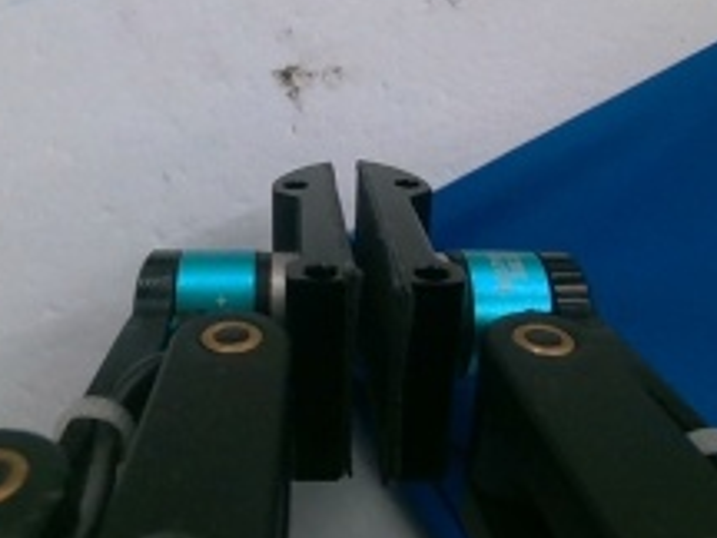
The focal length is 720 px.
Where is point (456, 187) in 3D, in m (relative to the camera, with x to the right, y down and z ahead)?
(0.015, -0.013, 0.114)

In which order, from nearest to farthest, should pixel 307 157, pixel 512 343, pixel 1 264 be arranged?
pixel 512 343 < pixel 1 264 < pixel 307 157

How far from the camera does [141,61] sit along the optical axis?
126 millimetres

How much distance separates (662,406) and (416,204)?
0.038 m

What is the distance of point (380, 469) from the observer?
89 mm

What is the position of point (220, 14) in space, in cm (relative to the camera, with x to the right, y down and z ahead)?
(-2.7, -4.9, 13.4)

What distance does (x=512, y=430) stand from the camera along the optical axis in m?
0.071

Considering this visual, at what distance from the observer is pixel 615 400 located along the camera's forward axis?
0.069m

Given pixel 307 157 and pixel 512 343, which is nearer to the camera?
pixel 512 343

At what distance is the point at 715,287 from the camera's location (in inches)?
4.62

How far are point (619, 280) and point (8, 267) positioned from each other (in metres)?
0.092

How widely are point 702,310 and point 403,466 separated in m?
0.057

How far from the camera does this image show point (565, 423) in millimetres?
66

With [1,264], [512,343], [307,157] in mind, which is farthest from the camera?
[307,157]

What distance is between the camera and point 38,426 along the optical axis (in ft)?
0.311

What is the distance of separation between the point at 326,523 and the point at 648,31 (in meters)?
0.121

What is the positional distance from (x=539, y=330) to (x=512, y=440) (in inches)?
0.53

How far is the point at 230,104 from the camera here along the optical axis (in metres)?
0.126

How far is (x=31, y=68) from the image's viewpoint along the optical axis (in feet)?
0.393

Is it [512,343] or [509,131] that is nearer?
[512,343]

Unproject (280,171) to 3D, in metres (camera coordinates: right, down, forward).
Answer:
(-0.014, -0.017, 0.122)

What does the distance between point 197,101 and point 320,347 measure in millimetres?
62

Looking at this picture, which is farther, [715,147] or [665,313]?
[715,147]
